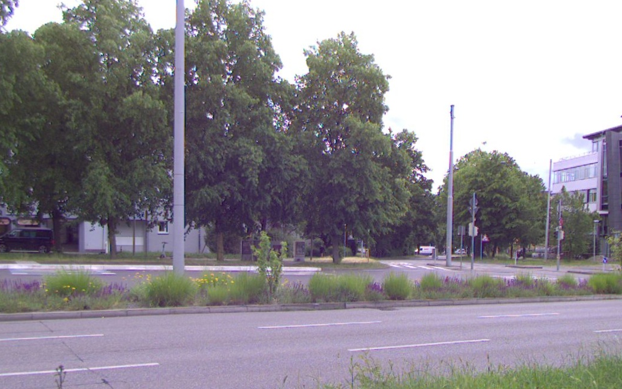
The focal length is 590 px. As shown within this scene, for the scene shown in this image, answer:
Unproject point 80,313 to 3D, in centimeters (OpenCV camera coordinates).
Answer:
(-505, 250, 1254)

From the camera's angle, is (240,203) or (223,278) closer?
(223,278)

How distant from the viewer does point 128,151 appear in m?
34.1

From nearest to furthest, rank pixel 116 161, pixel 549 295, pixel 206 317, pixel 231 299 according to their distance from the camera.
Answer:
1. pixel 206 317
2. pixel 231 299
3. pixel 549 295
4. pixel 116 161

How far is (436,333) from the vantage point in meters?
10.3

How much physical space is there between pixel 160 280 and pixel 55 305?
2.54 meters

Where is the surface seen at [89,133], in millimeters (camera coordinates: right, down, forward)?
(-12951, -3352, 34383)

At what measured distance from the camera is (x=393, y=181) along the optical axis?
4031cm

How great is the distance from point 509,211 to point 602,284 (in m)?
40.7

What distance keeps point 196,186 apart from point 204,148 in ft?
6.84

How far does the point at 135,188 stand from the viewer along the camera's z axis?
103ft

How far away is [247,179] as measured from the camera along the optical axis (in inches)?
1343

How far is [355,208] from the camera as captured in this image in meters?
37.5

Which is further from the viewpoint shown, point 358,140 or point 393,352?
point 358,140

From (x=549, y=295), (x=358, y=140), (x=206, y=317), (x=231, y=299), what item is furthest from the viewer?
(x=358, y=140)

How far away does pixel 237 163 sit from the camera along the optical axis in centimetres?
3858

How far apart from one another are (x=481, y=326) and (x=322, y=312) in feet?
12.1

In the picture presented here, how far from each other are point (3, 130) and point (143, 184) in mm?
7083

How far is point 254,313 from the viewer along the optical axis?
42.8 feet

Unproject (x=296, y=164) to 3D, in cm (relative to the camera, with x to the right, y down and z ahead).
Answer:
(-88, -161, 3442)

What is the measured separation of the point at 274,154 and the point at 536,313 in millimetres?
21530

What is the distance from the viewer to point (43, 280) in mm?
13593

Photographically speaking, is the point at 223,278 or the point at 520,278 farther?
the point at 520,278
